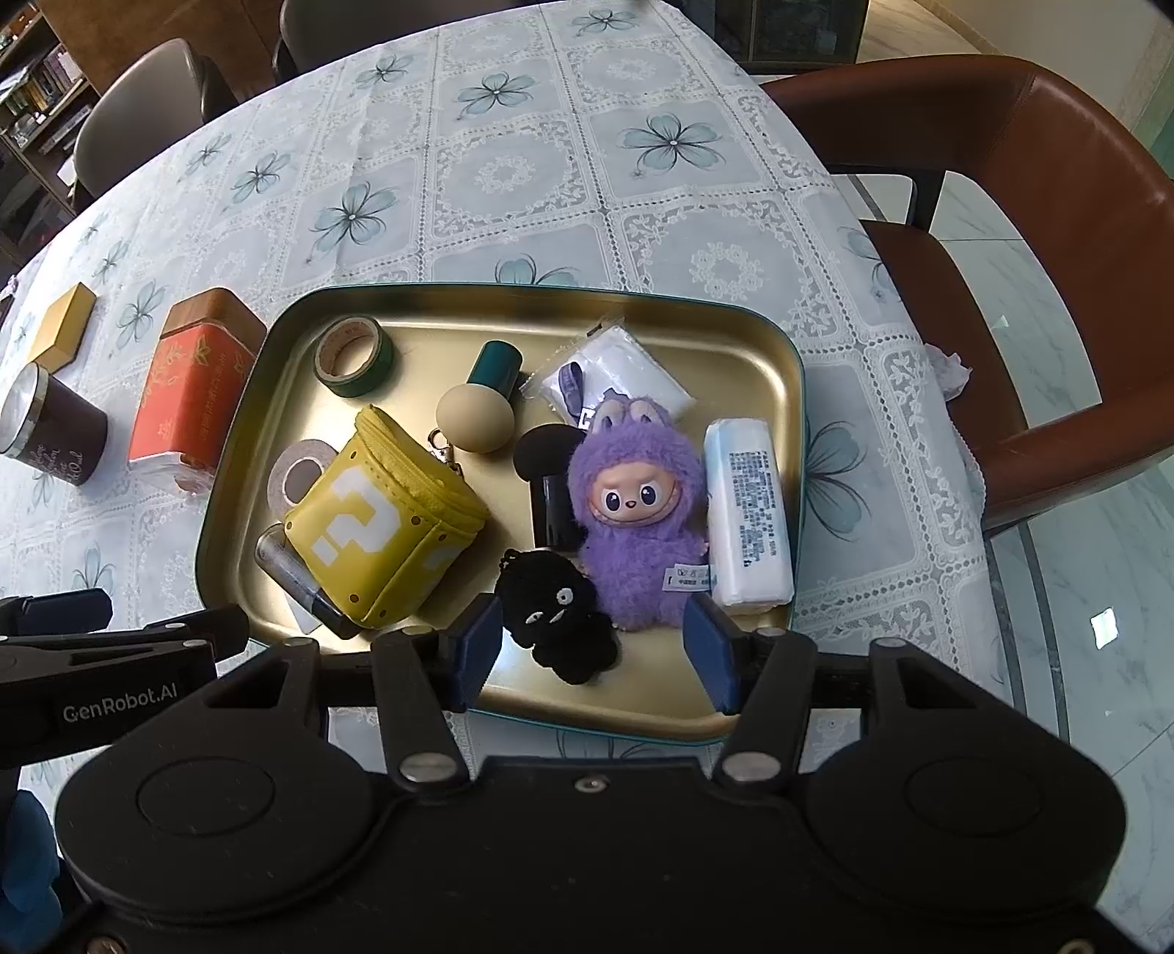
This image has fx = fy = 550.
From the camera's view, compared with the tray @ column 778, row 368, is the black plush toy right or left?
left
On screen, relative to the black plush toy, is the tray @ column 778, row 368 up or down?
up
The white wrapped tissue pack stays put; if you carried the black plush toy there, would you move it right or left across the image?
right
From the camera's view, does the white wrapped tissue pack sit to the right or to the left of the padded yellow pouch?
right
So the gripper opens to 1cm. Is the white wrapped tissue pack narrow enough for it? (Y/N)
N
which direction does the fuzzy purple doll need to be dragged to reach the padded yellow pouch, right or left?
left
